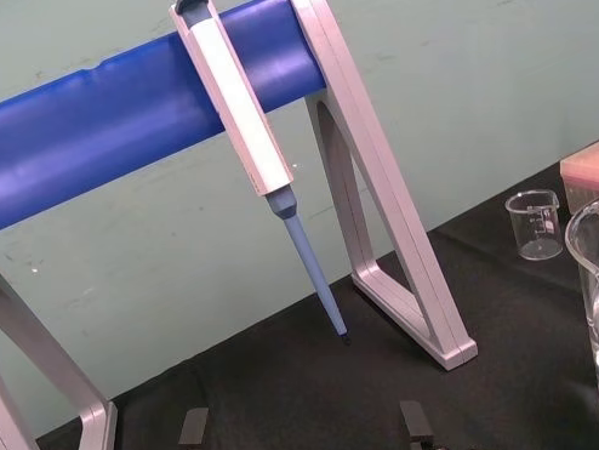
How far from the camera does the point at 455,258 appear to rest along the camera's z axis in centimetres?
40.8

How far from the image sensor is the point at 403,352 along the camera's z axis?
0.34 meters

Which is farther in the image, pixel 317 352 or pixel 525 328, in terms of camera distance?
pixel 317 352

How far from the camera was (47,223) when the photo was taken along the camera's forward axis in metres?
0.62

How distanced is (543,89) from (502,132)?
104mm

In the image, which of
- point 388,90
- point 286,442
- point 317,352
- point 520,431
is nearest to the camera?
point 520,431

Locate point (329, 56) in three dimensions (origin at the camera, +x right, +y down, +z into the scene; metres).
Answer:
(0.018, -0.100, 0.289)

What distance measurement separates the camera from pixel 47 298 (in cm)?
65.3

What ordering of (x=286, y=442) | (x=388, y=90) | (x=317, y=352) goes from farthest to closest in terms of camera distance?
(x=388, y=90) → (x=317, y=352) → (x=286, y=442)

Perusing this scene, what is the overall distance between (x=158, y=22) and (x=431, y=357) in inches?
19.87

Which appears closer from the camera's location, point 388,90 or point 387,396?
point 387,396

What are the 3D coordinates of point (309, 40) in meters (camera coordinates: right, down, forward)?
(0.006, -0.109, 0.289)

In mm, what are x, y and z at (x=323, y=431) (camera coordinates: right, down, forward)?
(15, 132, 303)

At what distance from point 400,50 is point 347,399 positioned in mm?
553

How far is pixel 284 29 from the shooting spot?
0.29 meters

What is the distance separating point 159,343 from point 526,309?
556 millimetres

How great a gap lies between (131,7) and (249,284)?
1.342ft

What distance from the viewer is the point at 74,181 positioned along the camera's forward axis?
0.912 feet

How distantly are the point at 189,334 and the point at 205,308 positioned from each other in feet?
0.16

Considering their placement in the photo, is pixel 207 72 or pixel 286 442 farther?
pixel 286 442

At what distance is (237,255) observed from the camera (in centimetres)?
72.3

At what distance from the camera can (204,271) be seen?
2.346 feet

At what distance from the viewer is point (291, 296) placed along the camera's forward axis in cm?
76.6
